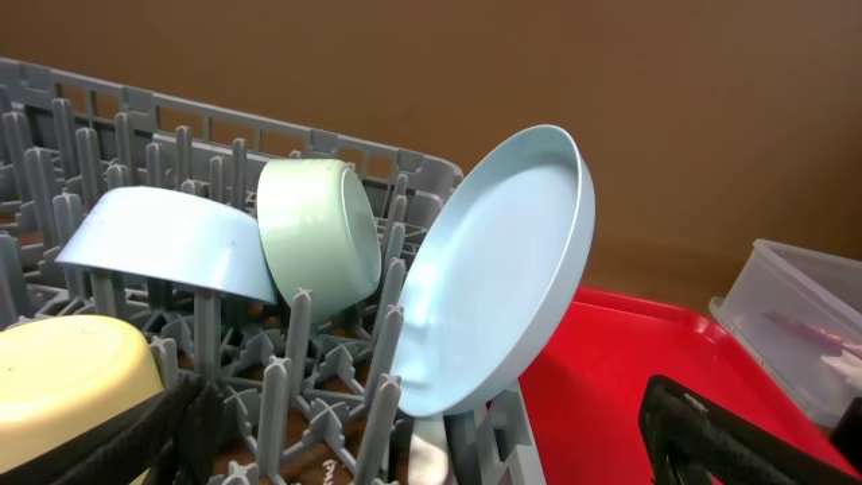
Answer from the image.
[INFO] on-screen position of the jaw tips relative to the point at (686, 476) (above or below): above
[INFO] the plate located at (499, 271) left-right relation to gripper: right
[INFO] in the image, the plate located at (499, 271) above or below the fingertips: above
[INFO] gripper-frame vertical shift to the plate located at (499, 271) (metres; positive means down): 0.068
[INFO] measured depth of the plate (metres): 0.282
